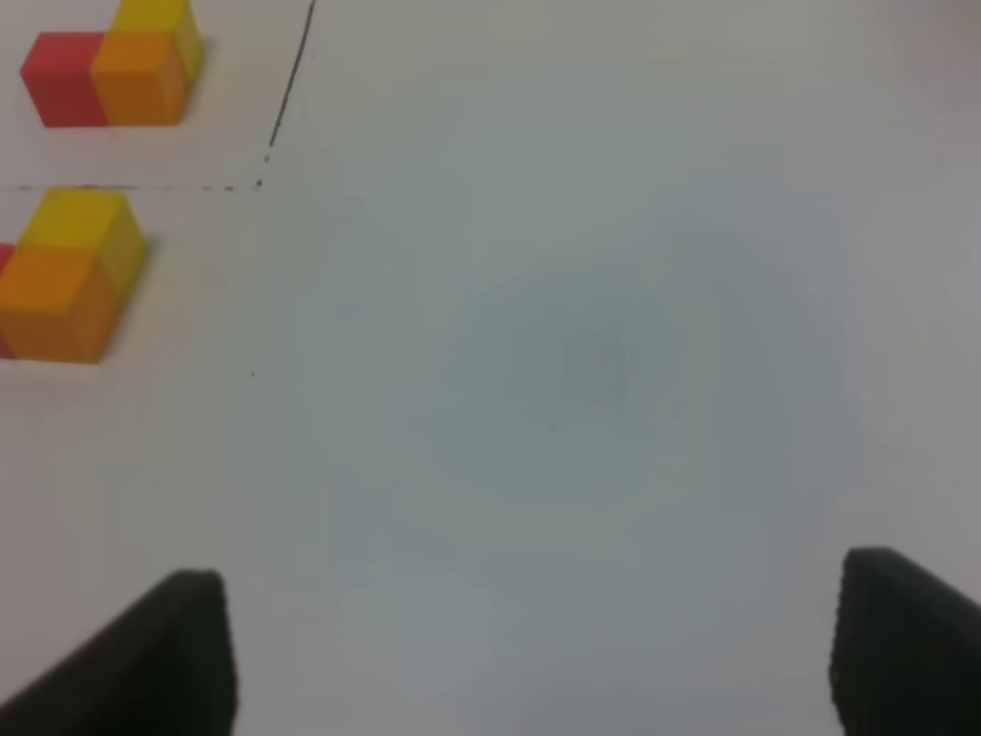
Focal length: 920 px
Is there an orange cube in view?
=> yes
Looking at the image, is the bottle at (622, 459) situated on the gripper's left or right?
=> I can't find the bottle in this picture.
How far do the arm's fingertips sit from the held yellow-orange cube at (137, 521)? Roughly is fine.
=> I can't see the held yellow-orange cube here.
